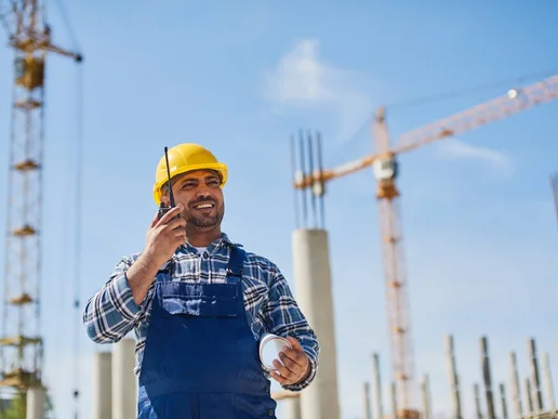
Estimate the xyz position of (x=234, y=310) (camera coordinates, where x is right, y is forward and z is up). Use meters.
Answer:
(-0.14, 2.50, -0.31)

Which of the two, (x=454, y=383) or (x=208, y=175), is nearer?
(x=208, y=175)

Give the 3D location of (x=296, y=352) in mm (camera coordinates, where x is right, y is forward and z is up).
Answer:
(54, 2425, -429)

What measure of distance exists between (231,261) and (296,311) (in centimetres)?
29

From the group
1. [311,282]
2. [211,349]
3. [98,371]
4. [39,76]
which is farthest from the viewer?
[39,76]

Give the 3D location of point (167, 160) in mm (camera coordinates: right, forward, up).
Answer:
(-374, 2693, 162)

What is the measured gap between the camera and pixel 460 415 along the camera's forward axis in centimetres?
2038

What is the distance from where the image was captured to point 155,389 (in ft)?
7.90

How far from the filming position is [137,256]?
8.88 feet

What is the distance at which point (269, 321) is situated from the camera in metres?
2.74

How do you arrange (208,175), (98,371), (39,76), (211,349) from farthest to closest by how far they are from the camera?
(39,76) → (98,371) → (208,175) → (211,349)

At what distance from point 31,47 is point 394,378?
23.7m

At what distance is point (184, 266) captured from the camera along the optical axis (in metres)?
2.63

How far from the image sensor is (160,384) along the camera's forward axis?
2.40 m

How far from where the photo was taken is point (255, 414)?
243 centimetres

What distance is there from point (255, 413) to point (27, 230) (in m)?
35.1

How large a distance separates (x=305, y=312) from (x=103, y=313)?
680 centimetres

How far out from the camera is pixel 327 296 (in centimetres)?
918

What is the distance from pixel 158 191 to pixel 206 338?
2.57ft

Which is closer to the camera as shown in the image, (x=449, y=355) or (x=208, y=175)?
(x=208, y=175)

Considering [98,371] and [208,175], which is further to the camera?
[98,371]

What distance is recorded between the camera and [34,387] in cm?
3471

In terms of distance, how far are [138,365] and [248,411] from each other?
0.38m
